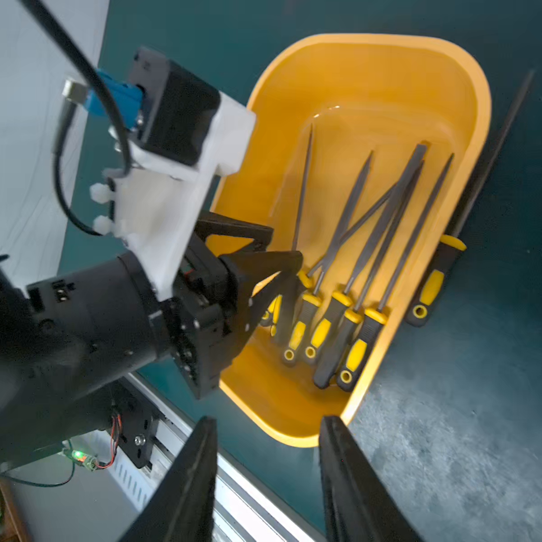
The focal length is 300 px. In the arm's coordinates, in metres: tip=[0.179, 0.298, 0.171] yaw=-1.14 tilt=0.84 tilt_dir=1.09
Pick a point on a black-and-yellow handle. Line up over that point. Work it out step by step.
Black-and-yellow handle: at (449, 249)
Where the gripper would land: (355, 386)
Error right in the picture ≈ 0.051 m
Error up in the picture ≈ 0.082 m
Picture right, in the arm's axes = (cos(yaw), sin(yaw)) = (cos(-1.14), sin(-1.14)) = (0.418, -0.909)
Picture up, in the arm's axes = (-sin(yaw), cos(yaw)) = (0.909, 0.418)
Move = error right * picture right + error up * picture up = 0.051 * (0.418, -0.909) + 0.082 * (0.909, 0.418) = (0.096, -0.012) m
Target = tip + move = (0.179, 0.298) + (0.096, -0.012) = (0.275, 0.286) m
Length of the move = sqrt(0.096^2 + (-0.012)^2) = 0.097 m
Already lined up (within 0.02 m)? 0.097 >= 0.02, so no
